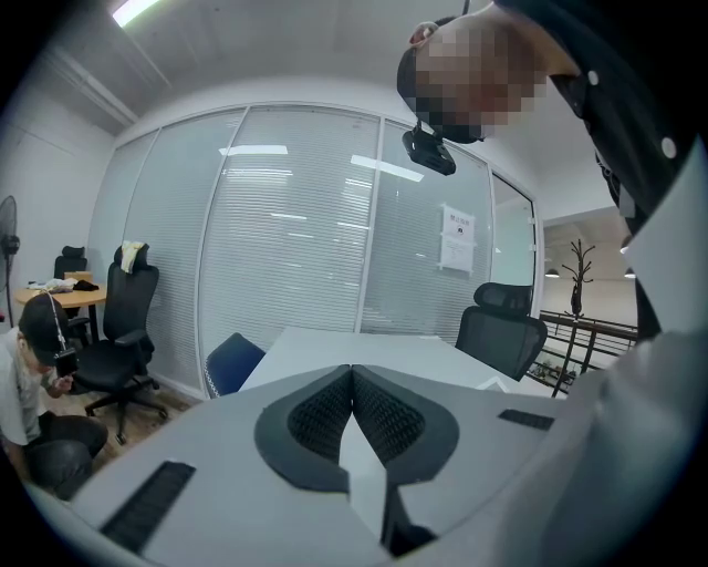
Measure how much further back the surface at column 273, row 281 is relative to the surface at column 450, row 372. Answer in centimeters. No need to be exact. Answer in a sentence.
Seen from the camera, the surface at column 273, row 281 lies further off than the surface at column 450, row 372 by about 38 cm.
